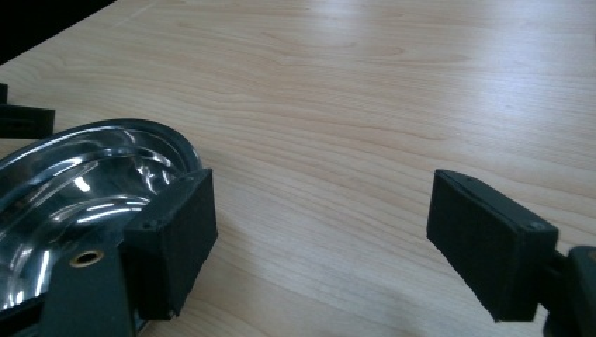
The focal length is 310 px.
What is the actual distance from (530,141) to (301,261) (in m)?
0.15

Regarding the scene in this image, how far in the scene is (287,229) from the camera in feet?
0.53

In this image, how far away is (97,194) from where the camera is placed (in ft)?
0.59

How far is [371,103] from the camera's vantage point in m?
0.22

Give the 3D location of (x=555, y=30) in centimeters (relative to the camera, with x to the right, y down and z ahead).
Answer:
(20.4, -11.0, 23.9)

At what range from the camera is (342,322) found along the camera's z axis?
0.424 feet

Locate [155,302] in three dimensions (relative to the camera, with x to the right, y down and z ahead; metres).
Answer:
(-0.032, 0.030, 0.069)

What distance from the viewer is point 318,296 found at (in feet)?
0.45

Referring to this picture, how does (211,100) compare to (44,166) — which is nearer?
(44,166)

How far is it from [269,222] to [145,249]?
0.10 m

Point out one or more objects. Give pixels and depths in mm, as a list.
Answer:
- bowl [78, 183]: 178 mm

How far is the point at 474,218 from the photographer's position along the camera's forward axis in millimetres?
78

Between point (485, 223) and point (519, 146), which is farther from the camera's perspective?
point (519, 146)

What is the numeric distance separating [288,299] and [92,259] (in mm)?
93

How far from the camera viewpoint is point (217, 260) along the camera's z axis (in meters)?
0.16

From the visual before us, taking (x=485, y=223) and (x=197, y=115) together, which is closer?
(x=485, y=223)

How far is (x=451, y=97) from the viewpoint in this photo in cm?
20.8

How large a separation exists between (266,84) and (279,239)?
140 millimetres
